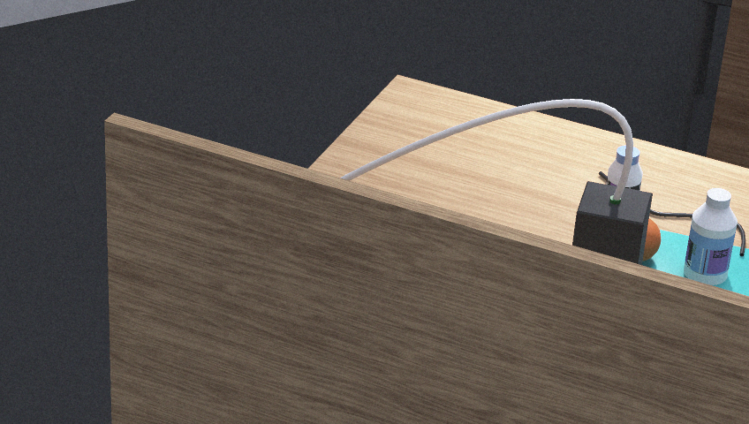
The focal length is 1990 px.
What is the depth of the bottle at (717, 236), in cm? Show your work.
True span ≈ 5.4 cm
Opposite edges: (690, 232), (733, 239)
Span in the image = √((733 - 690)² + (239 - 232)²) = 44 px
Distance from the camera = focal length · true span / span in the image = 1990 · 5.4 / 44 = 244.2 cm
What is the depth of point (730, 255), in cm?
253.6
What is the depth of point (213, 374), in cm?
227.7
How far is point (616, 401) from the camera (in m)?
2.052
